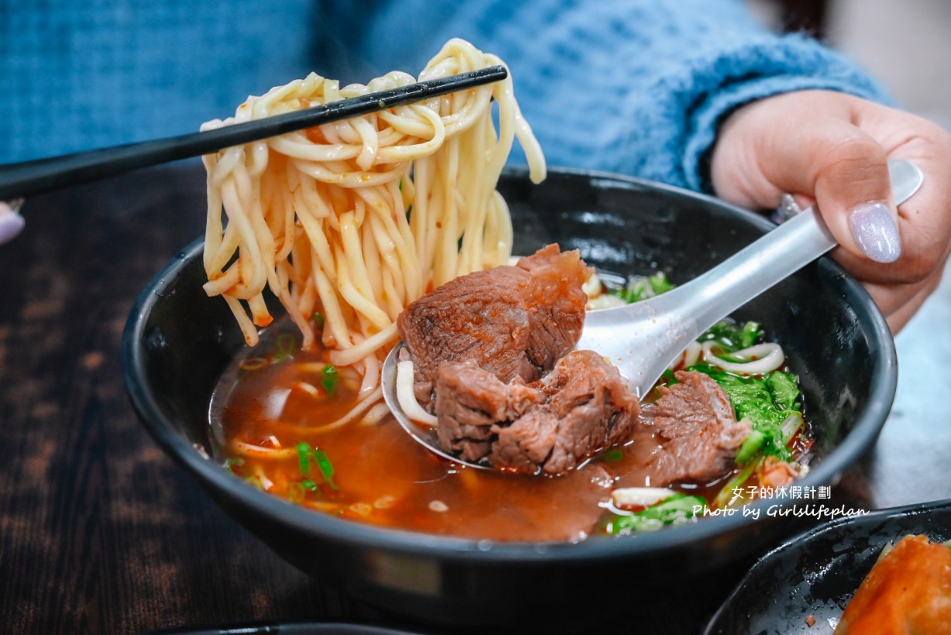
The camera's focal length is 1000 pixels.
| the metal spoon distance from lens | 31.6 cm |
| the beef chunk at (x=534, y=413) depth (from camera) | 27.0 cm |
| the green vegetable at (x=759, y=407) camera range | 29.4 cm |
